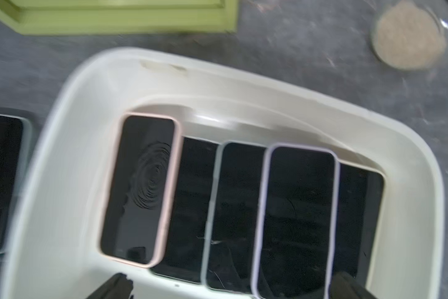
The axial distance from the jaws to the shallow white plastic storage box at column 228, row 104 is 0.175 meters.
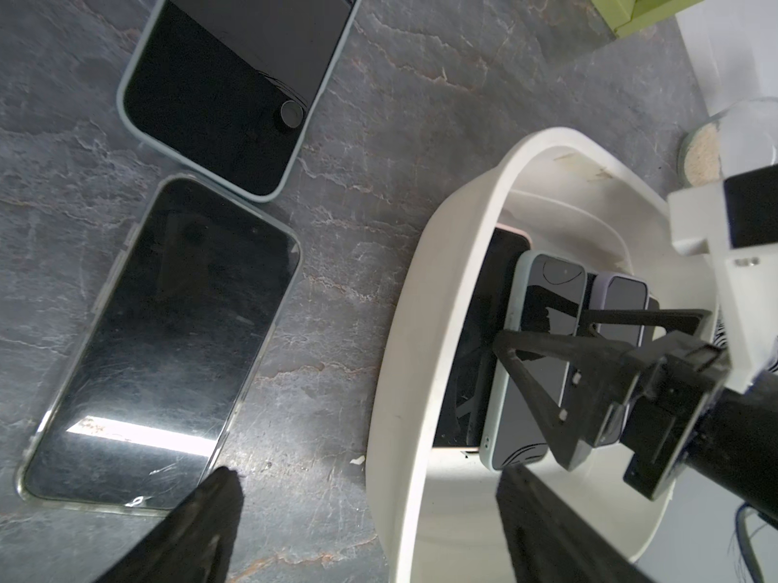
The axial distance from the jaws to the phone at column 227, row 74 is 0.119 meters.
